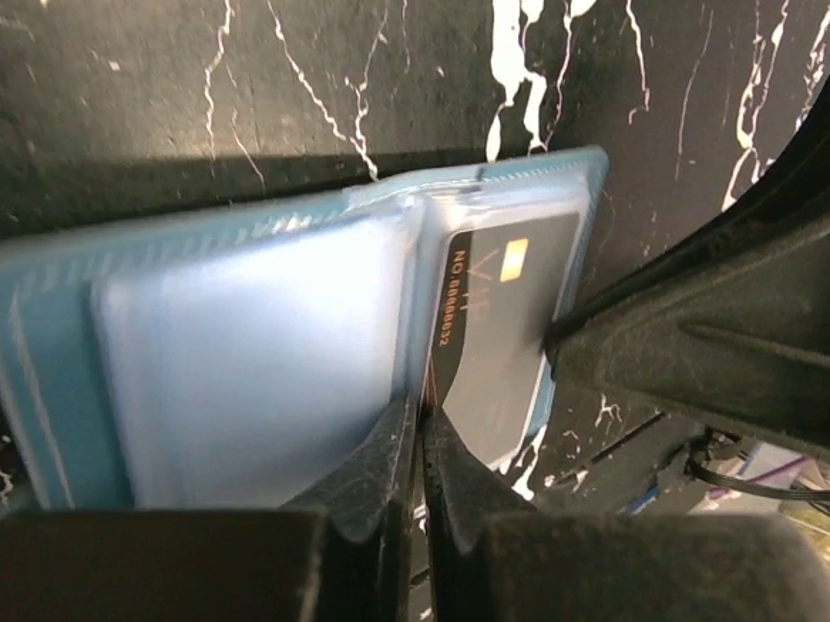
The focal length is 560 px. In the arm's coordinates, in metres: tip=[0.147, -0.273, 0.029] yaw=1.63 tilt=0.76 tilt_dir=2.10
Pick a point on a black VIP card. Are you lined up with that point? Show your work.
Black VIP card: at (504, 276)
Spot straight below the gripper: (388, 391)
Error right in the picture ≈ 0.031 m
Error up in the picture ≈ 0.031 m
Picture right, in the arm's axes = (cos(yaw), sin(yaw)) = (cos(1.63), sin(1.63)) = (-0.059, 0.998)
Picture up, in the arm's axes = (-sin(yaw), cos(yaw)) = (-0.998, -0.059)
Move = error right · picture right + error up · picture up = 0.031 · (-0.059, 0.998) + 0.031 · (-0.998, -0.059) = (-0.033, 0.029) m
New position = tip + move = (0.147, -0.273) + (-0.033, 0.029) = (0.114, -0.244) m
Length of the move = √((-0.033)² + 0.029²) = 0.044 m
Lined up (within 0.02 m)? 0.044 ≥ 0.02, so no
